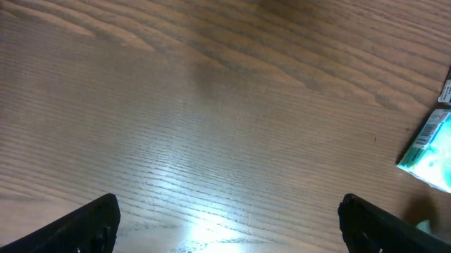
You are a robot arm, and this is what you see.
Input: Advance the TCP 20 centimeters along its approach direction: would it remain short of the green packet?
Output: no
